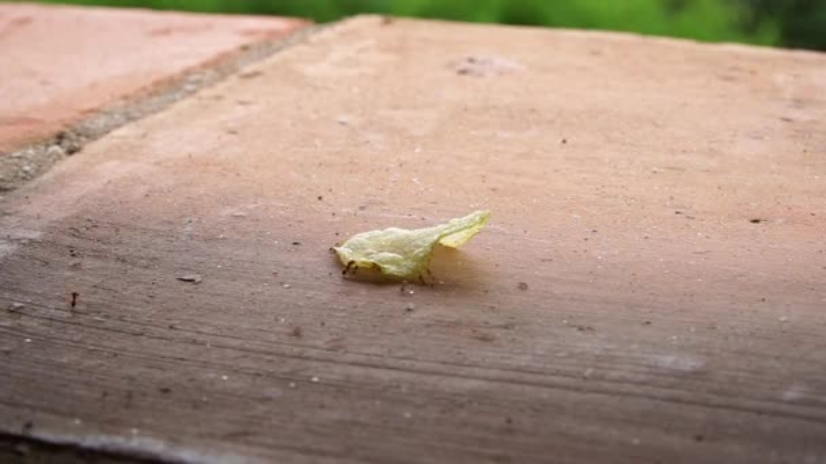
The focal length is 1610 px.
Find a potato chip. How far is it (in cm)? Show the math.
Position in the image: (406, 246)
Opposite edges: (341, 262), (489, 219)
Size in the image = sqrt((489 - 341)^2 + (262 - 219)^2) = 154 px
Real size: about 3.0 cm
Distance = focal length * real size / size in the image = 1610 * 3.0 / 154 = 31.4 cm
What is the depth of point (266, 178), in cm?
35.2
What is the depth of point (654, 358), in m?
0.281
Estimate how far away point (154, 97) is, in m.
0.409
